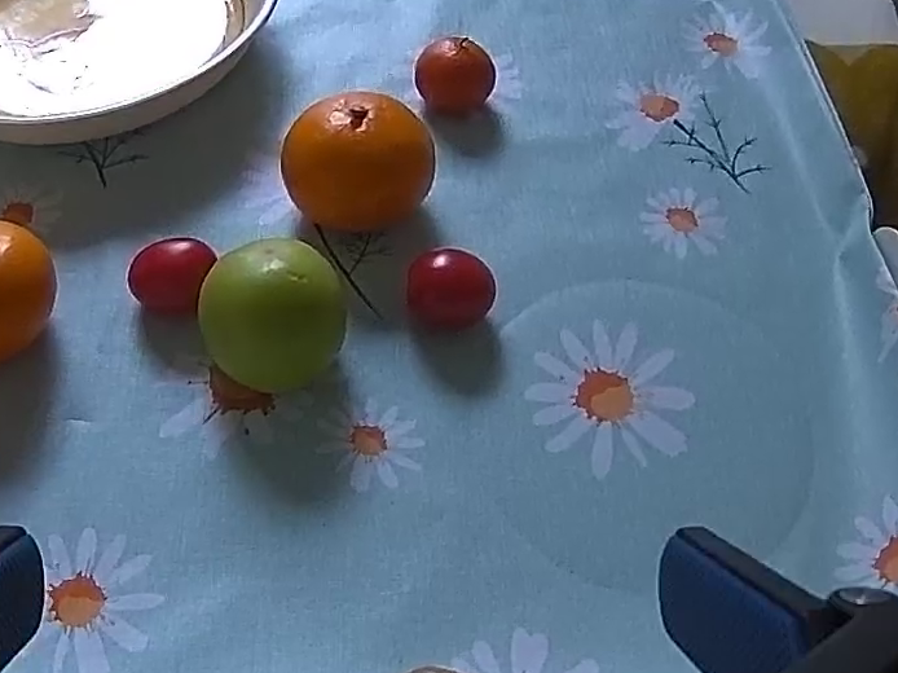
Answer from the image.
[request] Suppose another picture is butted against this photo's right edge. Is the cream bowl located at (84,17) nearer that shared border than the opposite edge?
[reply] no
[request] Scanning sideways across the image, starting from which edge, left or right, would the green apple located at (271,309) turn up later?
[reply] right
